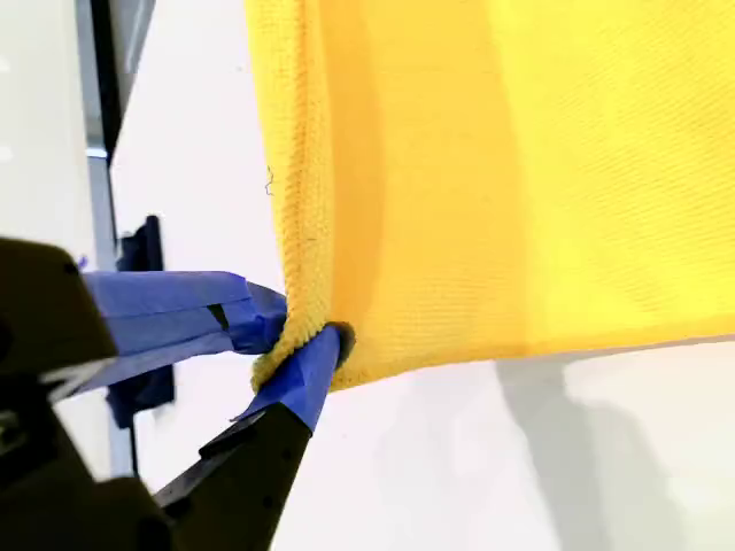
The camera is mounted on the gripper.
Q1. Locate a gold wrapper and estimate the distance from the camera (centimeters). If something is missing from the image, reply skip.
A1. skip

